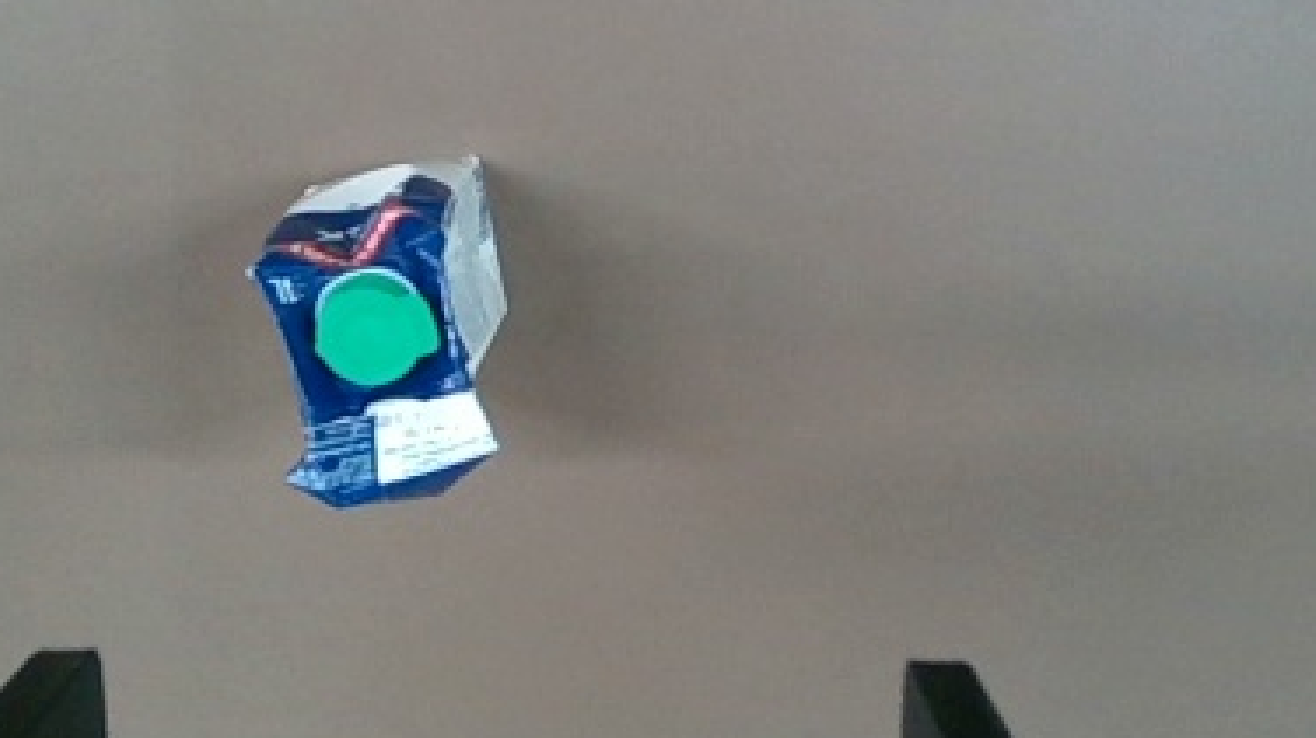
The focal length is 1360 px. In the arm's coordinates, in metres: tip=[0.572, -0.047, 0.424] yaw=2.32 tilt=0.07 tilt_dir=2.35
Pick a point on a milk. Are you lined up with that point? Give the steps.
Milk: at (383, 334)
Where the gripper would land: (507, 229)
Gap right in the picture ≈ -0.037 m
Gap up in the picture ≈ -0.003 m
Picture right, in the arm's axes = (cos(yaw), sin(yaw)) = (cos(2.32), sin(2.32)) = (-0.681, 0.732)
Picture up, in the arm's axes = (-sin(yaw), cos(yaw)) = (-0.732, -0.681)
Move = gap right × picture right + gap up × picture up = -0.037 × (-0.681, 0.732) + (-0.003) × (-0.732, -0.681) = (0.027, -0.025) m
Goal = tip + move = (0.572, -0.047) + (0.027, -0.025) = (0.599, -0.072) m
Distance to move = √(0.027² + (-0.025)²) = 0.037 m
Lined up (within 0.02 m)? 0.037 ≥ 0.02, so no
